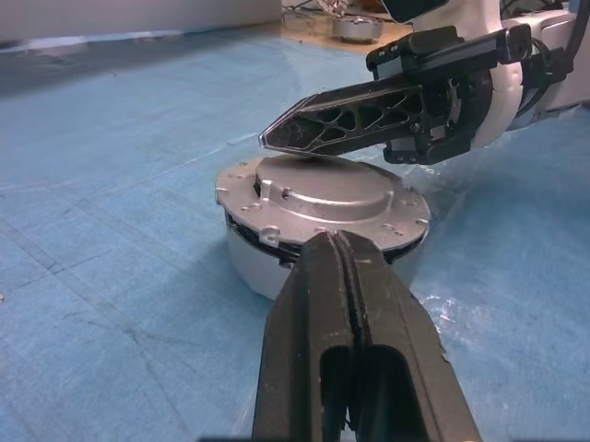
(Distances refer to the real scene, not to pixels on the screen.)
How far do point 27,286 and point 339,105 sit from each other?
0.162 meters

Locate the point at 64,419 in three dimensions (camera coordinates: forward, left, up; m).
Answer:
(0.117, 0.076, -0.064)

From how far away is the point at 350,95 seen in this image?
15.8cm

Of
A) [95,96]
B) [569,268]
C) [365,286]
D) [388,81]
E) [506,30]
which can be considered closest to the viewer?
[365,286]

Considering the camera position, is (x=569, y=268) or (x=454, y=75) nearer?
(x=454, y=75)

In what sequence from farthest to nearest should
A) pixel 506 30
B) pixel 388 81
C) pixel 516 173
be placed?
pixel 516 173 → pixel 388 81 → pixel 506 30

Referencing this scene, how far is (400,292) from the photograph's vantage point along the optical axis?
2.84 inches

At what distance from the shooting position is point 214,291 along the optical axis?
164 millimetres

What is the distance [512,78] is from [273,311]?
16.5 cm

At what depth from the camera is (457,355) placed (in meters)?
0.143

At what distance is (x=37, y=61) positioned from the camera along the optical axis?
49.9 cm

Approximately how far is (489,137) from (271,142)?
10.9cm

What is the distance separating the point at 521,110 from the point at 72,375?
9.62 inches

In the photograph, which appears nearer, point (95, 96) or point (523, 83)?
point (523, 83)

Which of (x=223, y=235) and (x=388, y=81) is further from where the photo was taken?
(x=223, y=235)

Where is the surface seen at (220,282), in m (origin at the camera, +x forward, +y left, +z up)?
(0.169, 0.035, -0.028)

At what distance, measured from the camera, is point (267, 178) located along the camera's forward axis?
5.89 inches

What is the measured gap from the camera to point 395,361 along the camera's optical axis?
6.0cm

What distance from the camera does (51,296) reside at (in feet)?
0.522

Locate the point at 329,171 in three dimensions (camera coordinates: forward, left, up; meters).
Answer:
(0.161, -0.015, 0.023)

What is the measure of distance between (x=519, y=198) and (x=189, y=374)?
0.752ft

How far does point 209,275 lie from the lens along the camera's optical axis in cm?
17.3

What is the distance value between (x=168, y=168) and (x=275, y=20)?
732 millimetres
